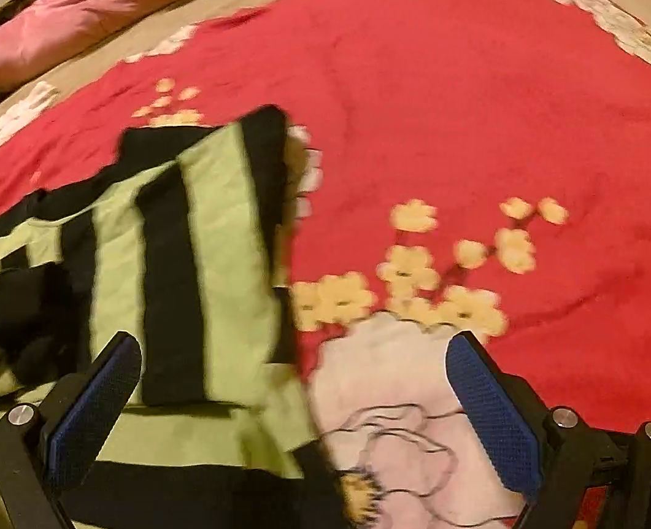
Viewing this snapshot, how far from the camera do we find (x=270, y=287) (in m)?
0.18

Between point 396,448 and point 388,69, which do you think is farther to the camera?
point 388,69

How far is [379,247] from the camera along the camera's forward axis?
18.8 cm

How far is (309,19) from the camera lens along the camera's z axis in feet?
1.05

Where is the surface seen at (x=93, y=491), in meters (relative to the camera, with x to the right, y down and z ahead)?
(-0.112, 0.119, 0.139)

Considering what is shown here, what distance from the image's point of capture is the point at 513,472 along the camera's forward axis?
0.225 feet

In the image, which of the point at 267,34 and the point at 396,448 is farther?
the point at 267,34

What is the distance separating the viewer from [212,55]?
32.6 centimetres

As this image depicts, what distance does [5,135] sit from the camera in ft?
1.52

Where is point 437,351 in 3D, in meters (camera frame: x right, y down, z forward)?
(0.048, 0.037, 0.153)

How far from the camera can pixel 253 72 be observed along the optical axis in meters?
0.29

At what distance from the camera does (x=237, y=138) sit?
0.715ft

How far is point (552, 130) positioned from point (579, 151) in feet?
0.07

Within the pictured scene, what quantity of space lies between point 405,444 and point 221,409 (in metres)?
0.08

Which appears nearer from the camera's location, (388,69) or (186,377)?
(186,377)

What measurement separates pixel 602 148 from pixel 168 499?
29.9 cm

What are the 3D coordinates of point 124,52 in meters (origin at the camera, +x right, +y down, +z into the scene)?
(-0.313, -0.333, 0.467)

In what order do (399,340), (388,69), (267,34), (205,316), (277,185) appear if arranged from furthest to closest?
(267,34) → (388,69) → (277,185) → (205,316) → (399,340)

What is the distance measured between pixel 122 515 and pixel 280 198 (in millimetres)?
187

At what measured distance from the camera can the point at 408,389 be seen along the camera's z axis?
0.483ft

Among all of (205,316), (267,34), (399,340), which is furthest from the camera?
(267,34)

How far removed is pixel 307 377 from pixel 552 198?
15.4 centimetres

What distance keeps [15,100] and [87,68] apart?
276mm
